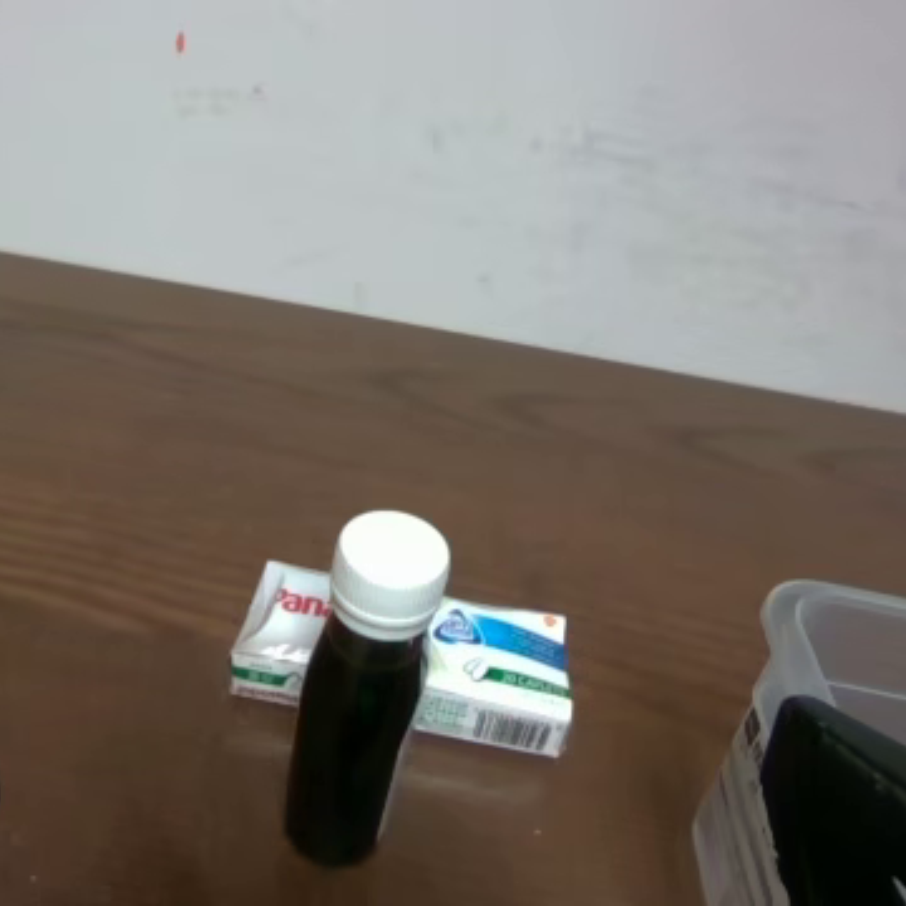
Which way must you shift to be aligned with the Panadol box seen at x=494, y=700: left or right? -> Right
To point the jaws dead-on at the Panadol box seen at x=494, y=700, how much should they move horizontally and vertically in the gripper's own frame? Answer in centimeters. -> Right: 4.8 cm and down: 12.7 cm
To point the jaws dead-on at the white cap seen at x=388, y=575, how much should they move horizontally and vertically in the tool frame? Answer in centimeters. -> Right: 0.9 cm and down: 4.4 cm
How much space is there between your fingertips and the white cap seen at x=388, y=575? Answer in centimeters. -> 10.9 cm
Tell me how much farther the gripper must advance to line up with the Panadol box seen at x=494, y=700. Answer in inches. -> 5.7 in
